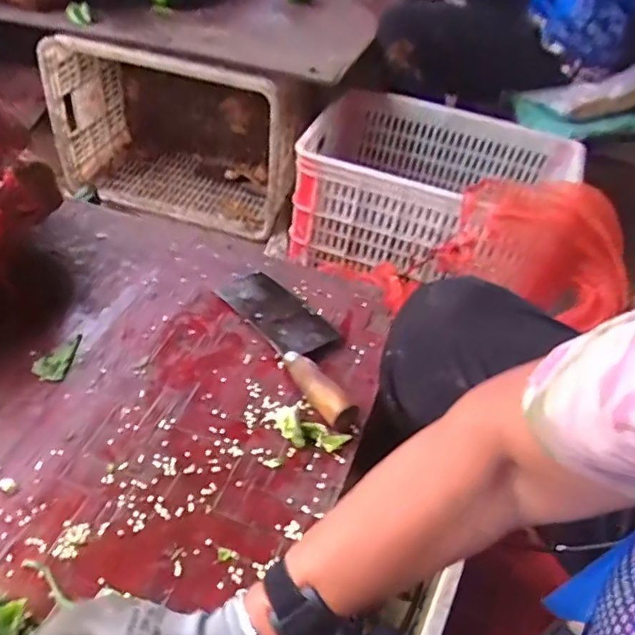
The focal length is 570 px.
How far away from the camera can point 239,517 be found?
1.521ft

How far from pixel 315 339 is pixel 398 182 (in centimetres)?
52.5

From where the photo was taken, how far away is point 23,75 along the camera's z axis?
176.6 centimetres

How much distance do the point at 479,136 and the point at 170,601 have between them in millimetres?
1232

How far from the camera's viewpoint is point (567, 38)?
4.865 ft

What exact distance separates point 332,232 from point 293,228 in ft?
0.284

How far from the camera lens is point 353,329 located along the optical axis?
64.9 centimetres

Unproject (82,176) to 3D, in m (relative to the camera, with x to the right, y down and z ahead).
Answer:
(-0.575, -0.338, 1.398)

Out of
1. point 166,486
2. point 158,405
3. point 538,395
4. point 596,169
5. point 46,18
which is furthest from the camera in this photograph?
point 596,169

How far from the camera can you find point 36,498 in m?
0.445

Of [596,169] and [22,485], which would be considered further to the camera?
[596,169]

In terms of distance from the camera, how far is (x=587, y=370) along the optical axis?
28.5 cm

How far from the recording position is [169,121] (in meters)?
1.515

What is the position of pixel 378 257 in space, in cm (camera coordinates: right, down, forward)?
(11.9, -11.4, 118.0)

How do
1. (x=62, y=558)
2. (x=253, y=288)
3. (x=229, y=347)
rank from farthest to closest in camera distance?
(x=253, y=288), (x=229, y=347), (x=62, y=558)

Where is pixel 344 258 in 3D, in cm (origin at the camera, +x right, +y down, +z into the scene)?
(5.0, -11.5, 119.9)

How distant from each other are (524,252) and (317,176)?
0.401 meters

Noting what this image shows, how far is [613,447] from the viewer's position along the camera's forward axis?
10.04 inches

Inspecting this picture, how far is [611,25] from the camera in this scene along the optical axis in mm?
1554

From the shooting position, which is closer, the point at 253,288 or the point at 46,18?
the point at 253,288

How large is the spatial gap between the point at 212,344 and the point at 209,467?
0.156 metres

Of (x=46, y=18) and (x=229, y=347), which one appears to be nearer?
(x=229, y=347)

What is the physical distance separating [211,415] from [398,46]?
1073 mm
